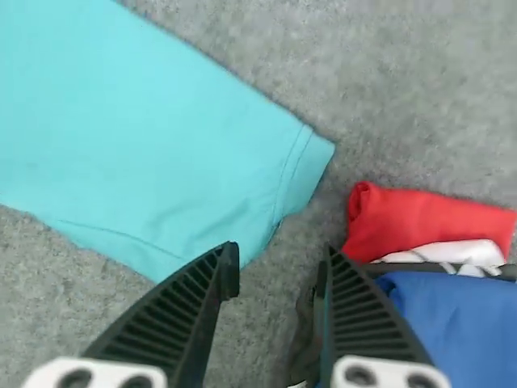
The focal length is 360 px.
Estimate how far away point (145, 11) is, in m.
0.250
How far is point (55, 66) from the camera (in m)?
0.237
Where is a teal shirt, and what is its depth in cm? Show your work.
Location: (139, 149)
Edges: (76, 243), (186, 43)
Size in the image = √((186 − 76)² + (243 − 43)²) = 228 px
Real size ≈ 15.5 cm
Distance from the camera = focal length × real size ÷ size in the image = 360 × 15.5 ÷ 228 = 24.5 cm
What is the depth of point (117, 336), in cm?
8.4
